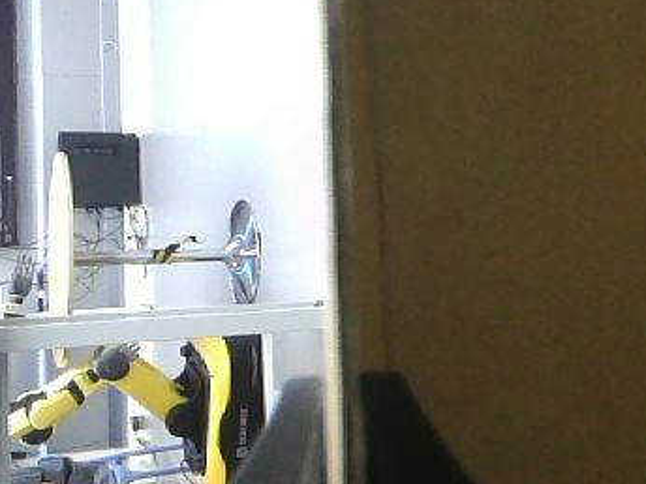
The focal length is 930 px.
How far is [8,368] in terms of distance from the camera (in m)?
1.437

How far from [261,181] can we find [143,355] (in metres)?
0.812

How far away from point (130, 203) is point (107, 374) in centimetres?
147.7

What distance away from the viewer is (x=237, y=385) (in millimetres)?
2531

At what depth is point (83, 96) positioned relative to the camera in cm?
420.8

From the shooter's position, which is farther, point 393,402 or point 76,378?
point 76,378

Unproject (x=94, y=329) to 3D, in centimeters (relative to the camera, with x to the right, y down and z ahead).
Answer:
(-36.7, 14.0, 151.0)

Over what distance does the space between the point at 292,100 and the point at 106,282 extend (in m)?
1.854

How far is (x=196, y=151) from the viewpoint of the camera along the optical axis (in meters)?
3.228

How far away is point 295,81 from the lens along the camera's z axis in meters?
2.370

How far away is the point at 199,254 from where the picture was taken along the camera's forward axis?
2.942 m

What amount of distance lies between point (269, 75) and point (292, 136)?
0.834ft

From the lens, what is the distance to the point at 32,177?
4135 mm

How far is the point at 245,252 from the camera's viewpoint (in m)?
2.743

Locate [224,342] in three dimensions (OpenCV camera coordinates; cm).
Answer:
(-26.7, 27.2, 253.6)

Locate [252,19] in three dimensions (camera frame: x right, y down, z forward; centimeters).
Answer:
(-20.5, -64.9, 267.7)

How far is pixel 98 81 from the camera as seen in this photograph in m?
4.231

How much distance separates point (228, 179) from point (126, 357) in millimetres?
625

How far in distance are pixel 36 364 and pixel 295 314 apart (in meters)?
2.123
